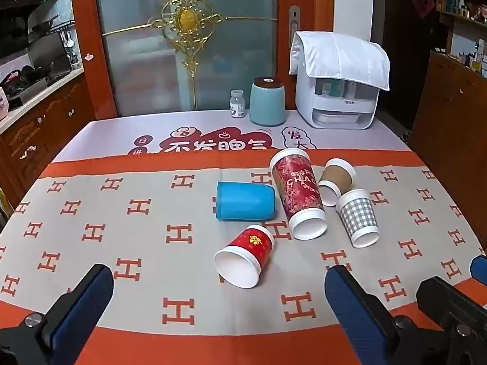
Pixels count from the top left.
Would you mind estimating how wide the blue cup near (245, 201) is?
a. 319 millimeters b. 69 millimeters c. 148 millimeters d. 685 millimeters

b

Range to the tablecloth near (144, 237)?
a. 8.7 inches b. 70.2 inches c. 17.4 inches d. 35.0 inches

c

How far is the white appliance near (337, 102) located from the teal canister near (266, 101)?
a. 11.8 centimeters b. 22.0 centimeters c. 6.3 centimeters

b

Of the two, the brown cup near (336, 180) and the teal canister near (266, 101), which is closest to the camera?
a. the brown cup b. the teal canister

a

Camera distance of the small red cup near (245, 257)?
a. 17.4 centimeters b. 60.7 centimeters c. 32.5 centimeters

c

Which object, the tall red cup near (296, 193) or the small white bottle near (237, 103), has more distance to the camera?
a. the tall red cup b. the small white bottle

b

